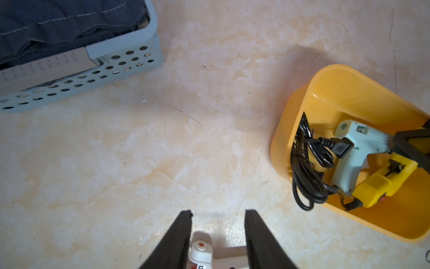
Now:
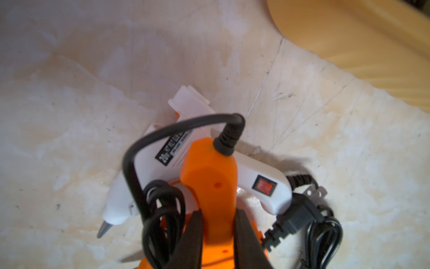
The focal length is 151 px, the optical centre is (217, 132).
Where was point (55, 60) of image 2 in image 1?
[153, 174]
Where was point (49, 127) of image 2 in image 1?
[144, 208]
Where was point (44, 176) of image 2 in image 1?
[135, 237]
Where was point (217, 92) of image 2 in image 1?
[231, 183]
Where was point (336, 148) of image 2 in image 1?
[292, 207]
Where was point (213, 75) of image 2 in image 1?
[229, 175]
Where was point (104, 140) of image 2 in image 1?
[172, 213]
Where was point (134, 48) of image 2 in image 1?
[192, 166]
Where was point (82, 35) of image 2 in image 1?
[168, 161]
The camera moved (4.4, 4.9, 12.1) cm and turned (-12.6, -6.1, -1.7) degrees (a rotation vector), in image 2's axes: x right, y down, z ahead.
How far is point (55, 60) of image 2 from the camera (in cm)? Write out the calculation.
In image 1: (153, 174)
Lens distortion: small, but non-square pixels can throw off triangulation
Depth: about 10.2 cm
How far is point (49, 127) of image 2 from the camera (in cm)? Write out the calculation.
In image 1: (144, 208)
Lens distortion: small, but non-square pixels can throw off triangulation
Depth: about 11.0 cm
